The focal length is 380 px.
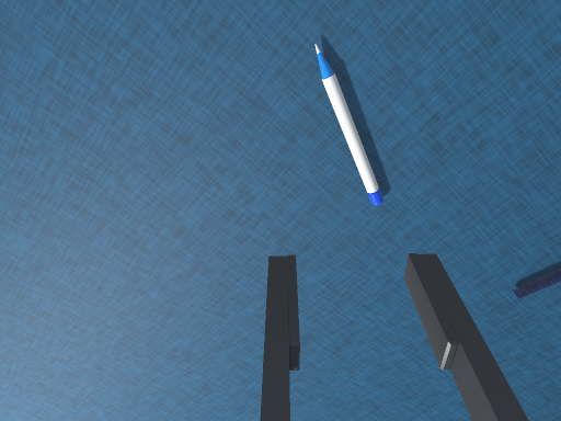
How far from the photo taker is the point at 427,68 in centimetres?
19.1

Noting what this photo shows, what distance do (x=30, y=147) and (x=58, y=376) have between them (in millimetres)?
209

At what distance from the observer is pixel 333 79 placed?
18.9cm

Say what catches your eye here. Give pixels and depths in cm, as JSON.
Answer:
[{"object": "bolt", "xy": [538, 284], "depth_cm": 24.7}, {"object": "pen", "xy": [348, 129], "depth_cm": 20.1}]

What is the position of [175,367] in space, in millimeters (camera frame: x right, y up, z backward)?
(-85, -128, -312)

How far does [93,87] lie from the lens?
20.2 cm

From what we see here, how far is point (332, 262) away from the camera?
253mm

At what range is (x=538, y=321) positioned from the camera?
273mm

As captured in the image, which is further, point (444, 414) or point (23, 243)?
point (444, 414)

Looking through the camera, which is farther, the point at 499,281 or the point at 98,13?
the point at 499,281

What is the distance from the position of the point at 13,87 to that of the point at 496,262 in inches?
11.92

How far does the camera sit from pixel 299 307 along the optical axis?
274mm

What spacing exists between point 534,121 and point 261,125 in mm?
145

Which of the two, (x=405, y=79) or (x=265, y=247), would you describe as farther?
(x=265, y=247)

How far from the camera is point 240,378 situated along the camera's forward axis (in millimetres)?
316

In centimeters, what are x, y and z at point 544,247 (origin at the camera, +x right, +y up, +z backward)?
(16.6, -2.3, -24.1)

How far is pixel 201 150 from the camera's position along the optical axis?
0.218 meters

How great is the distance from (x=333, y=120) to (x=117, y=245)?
16.1 centimetres
